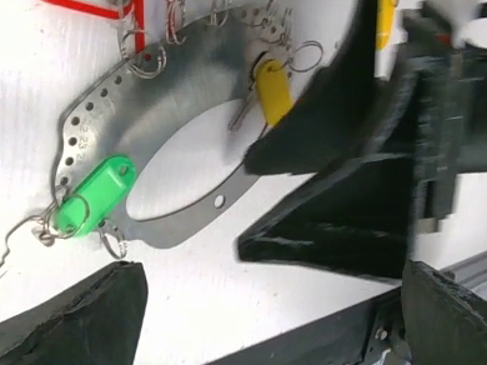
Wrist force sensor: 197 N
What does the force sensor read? 197 N
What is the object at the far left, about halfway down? It is a green plastic tag on a metal ring.
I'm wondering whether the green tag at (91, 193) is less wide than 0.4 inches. no
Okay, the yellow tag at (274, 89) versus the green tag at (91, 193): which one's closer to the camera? the green tag
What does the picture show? A black gripper is held above a white surface where a curved, perforated metal plate holds several wire rings and colorful plastic tags.
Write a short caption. A robot gripper hovers over a curved metal plate with tagged rings hooked through its holes.
